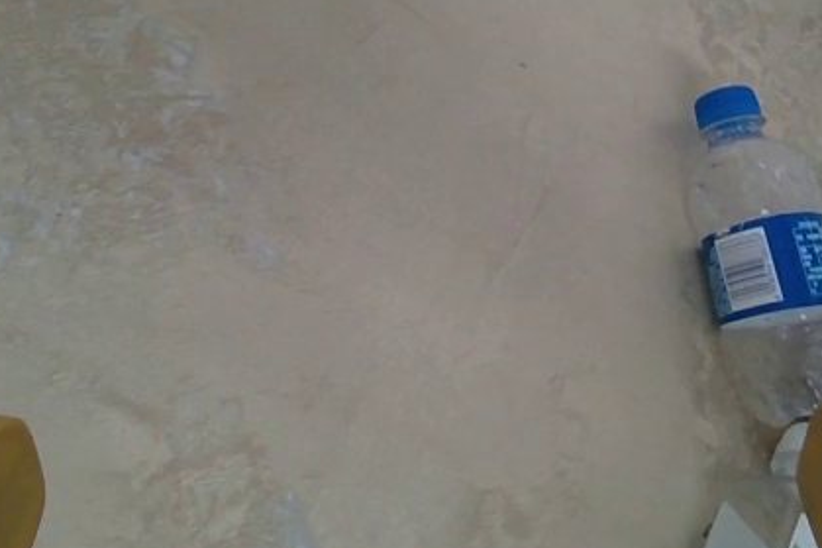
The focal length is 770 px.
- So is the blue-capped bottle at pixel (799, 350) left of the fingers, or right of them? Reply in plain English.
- Right, no doubt.
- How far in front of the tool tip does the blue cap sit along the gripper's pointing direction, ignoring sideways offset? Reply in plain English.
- Still 281 mm.
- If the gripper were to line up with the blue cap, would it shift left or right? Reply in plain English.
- From what I can see, right.
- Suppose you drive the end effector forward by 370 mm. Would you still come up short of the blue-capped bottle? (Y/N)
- N
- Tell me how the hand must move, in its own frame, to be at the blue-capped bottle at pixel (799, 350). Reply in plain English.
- It's 164 mm to the right, 139 mm down and 185 mm forward.
